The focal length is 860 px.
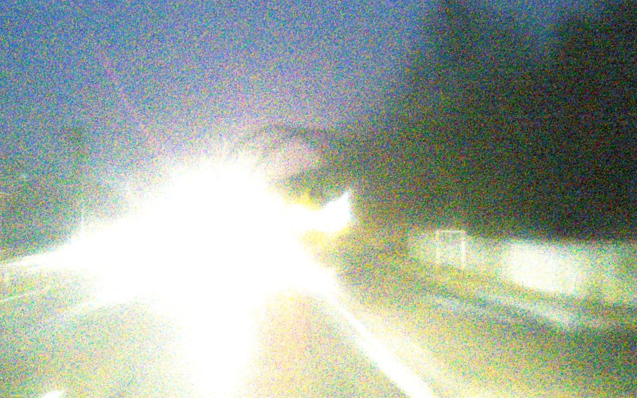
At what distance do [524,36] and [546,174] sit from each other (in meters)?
19.7

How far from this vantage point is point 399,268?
28.8m

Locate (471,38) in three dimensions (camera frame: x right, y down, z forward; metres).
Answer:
(5.76, -5.78, 33.03)

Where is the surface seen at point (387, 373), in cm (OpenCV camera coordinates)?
(72, 173, 897)

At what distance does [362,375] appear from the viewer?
9055 millimetres

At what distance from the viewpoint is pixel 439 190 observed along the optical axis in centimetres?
3549

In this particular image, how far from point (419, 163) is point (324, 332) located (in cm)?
2134

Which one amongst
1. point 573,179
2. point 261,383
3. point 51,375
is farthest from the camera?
point 573,179

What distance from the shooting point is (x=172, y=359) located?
33.6 ft

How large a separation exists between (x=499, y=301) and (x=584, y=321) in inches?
149

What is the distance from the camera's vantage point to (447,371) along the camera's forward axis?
888cm

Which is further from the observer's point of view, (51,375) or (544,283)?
(544,283)

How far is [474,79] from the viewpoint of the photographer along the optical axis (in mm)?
32244

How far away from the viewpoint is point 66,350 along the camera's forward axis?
35.5ft

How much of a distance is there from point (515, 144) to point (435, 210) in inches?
158

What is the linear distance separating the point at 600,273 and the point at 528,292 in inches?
95.4

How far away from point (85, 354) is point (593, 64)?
1546 inches

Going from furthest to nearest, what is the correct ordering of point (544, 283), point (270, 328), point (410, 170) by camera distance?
point (410, 170), point (544, 283), point (270, 328)

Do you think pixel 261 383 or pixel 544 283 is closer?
pixel 261 383

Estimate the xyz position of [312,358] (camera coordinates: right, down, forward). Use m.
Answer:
(-0.07, 1.74, 9.84)

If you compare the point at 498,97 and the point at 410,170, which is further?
the point at 410,170

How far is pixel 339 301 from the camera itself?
59.4ft

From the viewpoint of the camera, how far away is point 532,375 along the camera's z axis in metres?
7.87
